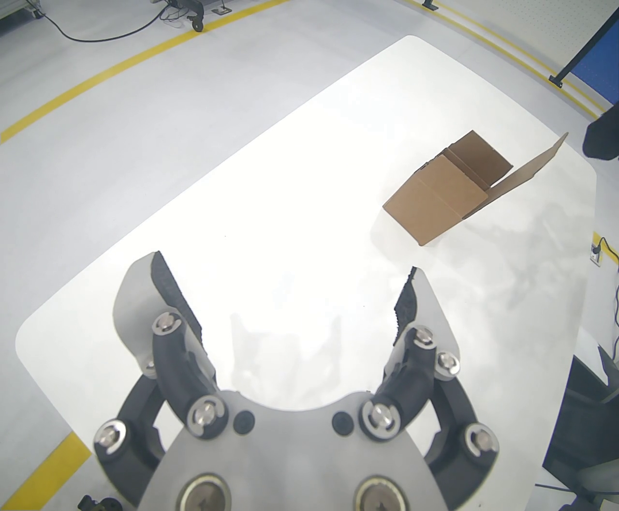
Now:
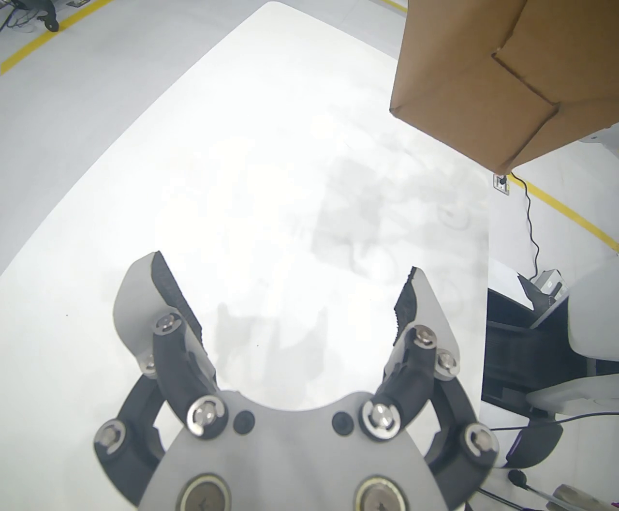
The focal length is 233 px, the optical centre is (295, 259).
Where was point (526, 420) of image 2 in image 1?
[573, 495]
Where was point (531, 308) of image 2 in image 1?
[605, 382]
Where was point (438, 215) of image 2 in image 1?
[544, 248]
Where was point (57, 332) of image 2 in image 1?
[217, 247]
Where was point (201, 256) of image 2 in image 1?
[332, 224]
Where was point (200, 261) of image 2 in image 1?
[331, 227]
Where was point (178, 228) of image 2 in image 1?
[317, 197]
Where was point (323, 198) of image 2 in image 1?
hidden
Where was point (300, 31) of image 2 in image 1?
[432, 65]
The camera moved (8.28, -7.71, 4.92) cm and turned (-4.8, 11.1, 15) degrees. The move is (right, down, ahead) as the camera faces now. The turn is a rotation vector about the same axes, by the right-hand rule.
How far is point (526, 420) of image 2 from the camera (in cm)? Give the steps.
In image 1: (573, 495)
Lens distortion: too large to triangulate
Depth by eye ≈ 53.7 cm
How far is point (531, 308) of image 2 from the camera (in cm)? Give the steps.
In image 1: (605, 382)
Lens distortion: too large to triangulate
Depth by eye ≈ 65.9 cm
